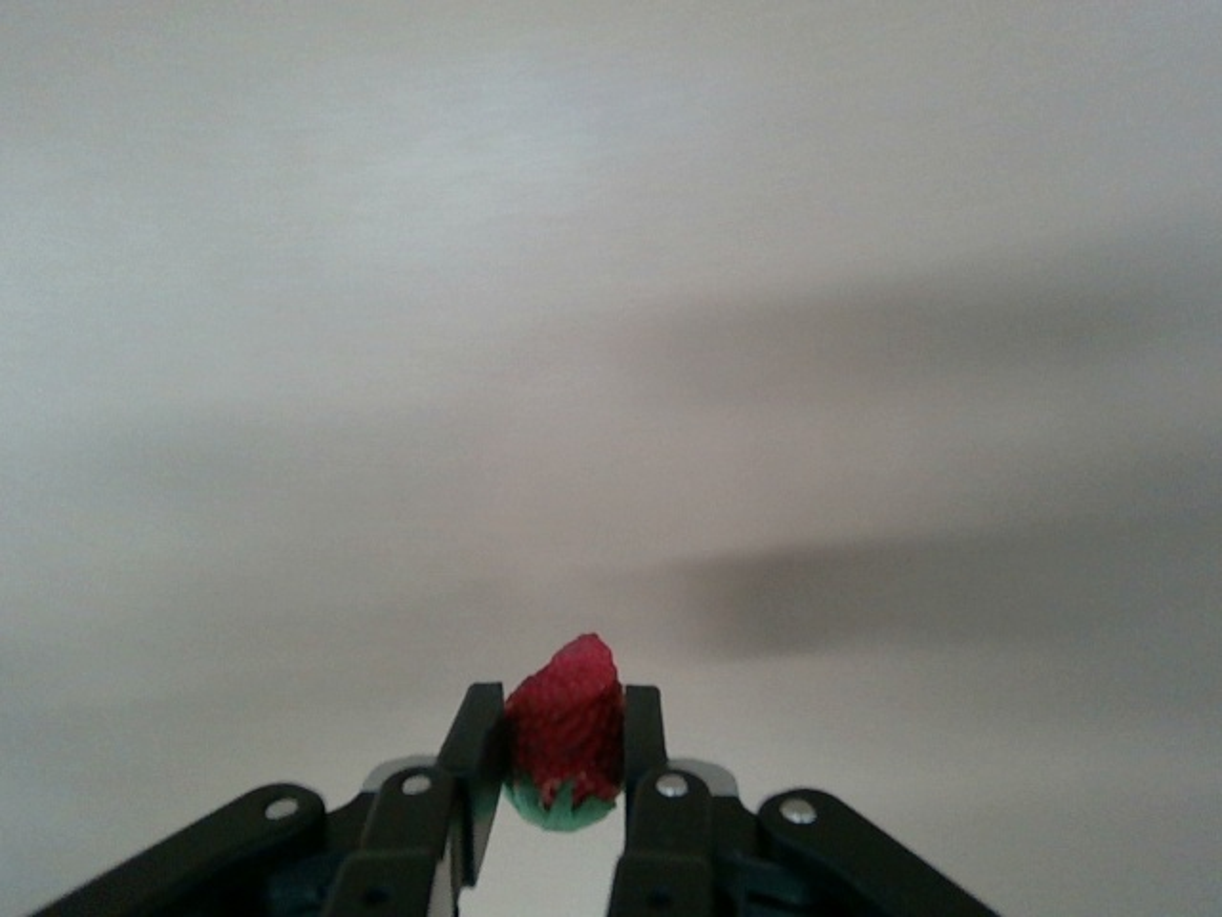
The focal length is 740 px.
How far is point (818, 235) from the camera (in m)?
0.21
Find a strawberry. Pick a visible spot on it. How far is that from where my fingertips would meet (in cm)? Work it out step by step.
Where the fingertips would meet: at (567, 730), depth ≈ 16.4 cm
Strawberry: at (566, 711), depth ≈ 13.9 cm
Forward = object depth - fingertip depth = 13.9 - 16.4 = -2.5 cm
Right of the fingertips ≈ 0.1 cm
Down from the fingertips ≈ -1.3 cm
Straight-line distance = √(forward² + right² + down²) = √((-2.5)² + 0.1² + (-1.3)²) = 2.8 cm
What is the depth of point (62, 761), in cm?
32.0
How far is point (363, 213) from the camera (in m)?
0.23
